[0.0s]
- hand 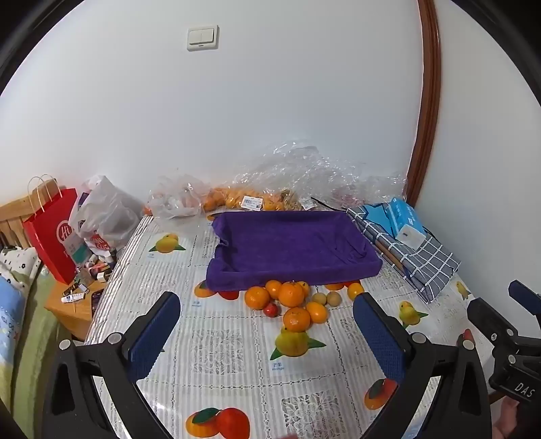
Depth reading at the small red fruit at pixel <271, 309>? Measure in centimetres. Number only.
31.6
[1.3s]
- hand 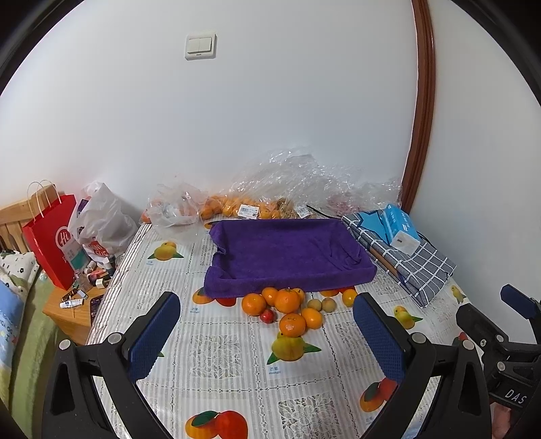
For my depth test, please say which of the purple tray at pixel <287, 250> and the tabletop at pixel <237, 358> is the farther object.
purple tray
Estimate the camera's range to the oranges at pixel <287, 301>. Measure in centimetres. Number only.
31.6
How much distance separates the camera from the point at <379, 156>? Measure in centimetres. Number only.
65.4
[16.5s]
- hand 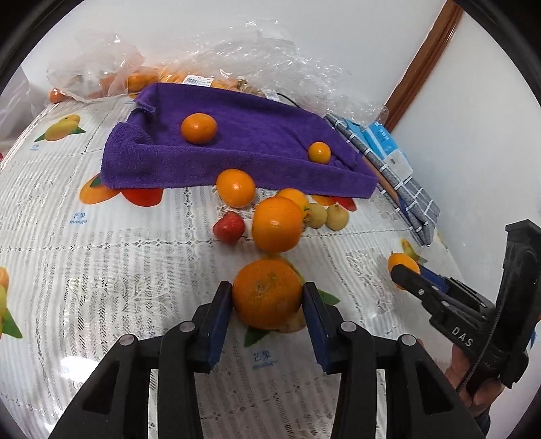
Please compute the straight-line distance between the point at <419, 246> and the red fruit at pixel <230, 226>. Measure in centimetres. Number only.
33.7
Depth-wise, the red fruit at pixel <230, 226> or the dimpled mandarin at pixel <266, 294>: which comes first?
dimpled mandarin
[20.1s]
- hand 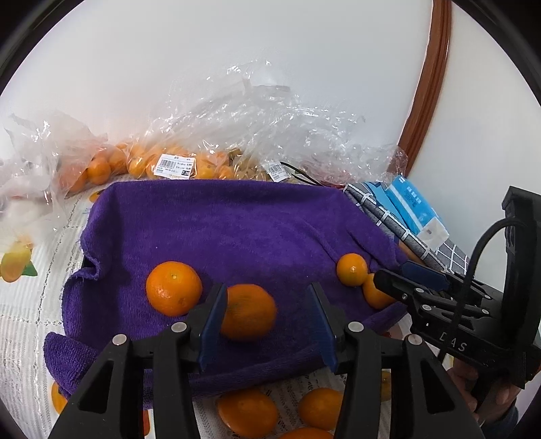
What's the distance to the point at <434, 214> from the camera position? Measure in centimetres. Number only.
27.4
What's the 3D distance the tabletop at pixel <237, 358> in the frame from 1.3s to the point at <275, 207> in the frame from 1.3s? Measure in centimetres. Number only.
43.6
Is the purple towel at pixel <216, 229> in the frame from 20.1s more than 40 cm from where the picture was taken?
no
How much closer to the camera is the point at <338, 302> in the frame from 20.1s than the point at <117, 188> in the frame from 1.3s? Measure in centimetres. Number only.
40.2
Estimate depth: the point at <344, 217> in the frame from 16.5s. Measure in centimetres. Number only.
20.7
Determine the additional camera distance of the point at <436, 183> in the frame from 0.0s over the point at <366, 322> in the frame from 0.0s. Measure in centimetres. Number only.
49.0
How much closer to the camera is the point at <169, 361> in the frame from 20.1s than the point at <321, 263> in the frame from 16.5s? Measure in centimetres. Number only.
12.4
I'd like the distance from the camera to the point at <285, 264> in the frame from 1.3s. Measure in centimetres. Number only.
44.8
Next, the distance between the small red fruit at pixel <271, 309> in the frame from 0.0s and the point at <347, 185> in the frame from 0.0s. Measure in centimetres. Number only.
49.9
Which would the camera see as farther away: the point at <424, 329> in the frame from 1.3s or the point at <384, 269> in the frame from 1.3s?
point at <384, 269> in the frame from 1.3s
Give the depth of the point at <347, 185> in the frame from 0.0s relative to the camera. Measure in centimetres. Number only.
63.8
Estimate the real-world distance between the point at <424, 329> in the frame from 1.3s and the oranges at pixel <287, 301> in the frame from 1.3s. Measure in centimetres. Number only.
29.9
